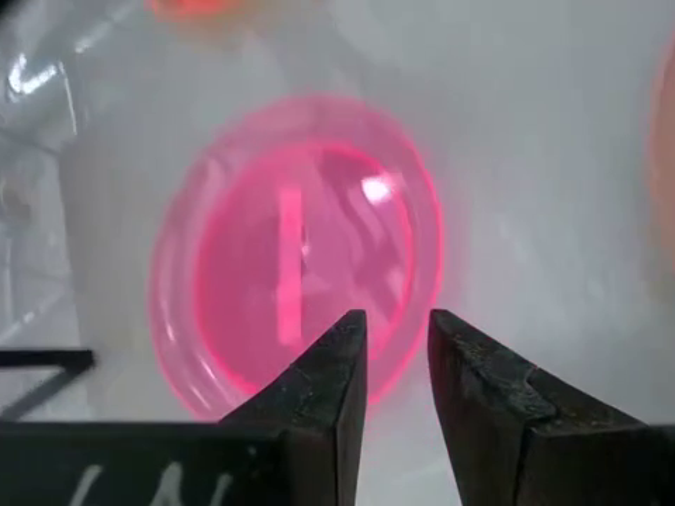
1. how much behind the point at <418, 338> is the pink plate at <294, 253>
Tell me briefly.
Just about 3.9 cm.
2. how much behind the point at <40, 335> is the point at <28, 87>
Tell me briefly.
Just about 9.3 cm.
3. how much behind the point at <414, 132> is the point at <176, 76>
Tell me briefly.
Just about 9.6 cm.
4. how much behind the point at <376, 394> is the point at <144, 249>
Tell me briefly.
Just about 9.0 cm.
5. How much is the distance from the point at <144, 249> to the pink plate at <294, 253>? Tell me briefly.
Just about 10.7 cm.
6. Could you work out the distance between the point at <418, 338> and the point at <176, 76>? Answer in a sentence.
I get 23.0 cm.
